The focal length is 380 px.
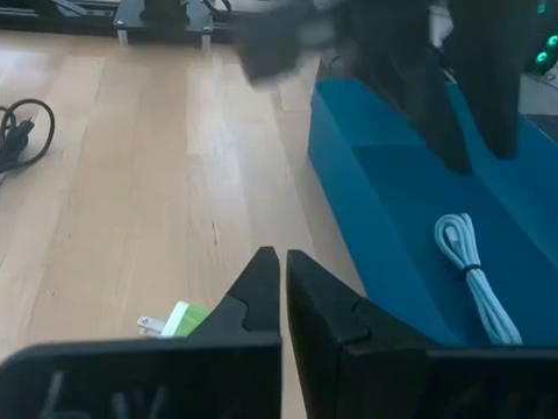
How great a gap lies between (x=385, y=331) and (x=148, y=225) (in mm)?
244

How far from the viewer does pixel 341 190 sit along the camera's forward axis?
28.9 centimetres

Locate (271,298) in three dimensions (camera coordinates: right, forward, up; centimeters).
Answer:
(-0.2, 7.3, -1.7)

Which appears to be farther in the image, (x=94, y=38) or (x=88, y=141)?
(x=94, y=38)

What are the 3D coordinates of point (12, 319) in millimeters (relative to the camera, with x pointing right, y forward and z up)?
(-157, 213, -65)

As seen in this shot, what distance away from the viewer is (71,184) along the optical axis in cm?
29.4

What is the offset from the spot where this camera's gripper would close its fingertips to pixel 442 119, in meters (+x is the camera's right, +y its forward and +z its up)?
(0.072, 0.071, 0.060)

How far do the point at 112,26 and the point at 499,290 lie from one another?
520mm

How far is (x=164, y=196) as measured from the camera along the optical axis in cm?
30.1

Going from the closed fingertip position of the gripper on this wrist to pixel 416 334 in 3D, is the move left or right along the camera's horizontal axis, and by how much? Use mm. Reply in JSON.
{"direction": "right", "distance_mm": 18}

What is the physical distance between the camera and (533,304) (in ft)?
0.927

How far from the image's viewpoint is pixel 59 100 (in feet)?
1.216

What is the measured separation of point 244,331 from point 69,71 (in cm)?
45.4

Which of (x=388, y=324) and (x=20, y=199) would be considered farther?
(x=20, y=199)

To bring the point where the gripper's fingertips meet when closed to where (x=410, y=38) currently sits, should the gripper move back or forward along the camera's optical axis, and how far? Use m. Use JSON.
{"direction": "forward", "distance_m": 0.059}

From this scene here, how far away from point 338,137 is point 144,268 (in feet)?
0.545

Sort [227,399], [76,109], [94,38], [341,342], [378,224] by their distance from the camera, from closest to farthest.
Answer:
[227,399] < [341,342] < [378,224] < [76,109] < [94,38]

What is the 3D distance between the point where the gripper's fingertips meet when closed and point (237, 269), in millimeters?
160

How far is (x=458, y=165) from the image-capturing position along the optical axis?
0.616 ft

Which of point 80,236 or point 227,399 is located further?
point 80,236

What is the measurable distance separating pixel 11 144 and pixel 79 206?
7.8 centimetres

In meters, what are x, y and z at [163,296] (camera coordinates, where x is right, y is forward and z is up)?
(-0.075, 0.240, -0.056)

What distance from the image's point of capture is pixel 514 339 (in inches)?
9.30

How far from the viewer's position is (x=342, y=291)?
77 mm

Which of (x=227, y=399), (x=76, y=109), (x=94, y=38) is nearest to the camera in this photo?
(x=227, y=399)

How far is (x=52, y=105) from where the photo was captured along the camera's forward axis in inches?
14.28

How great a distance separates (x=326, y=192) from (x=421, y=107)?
5.90 inches
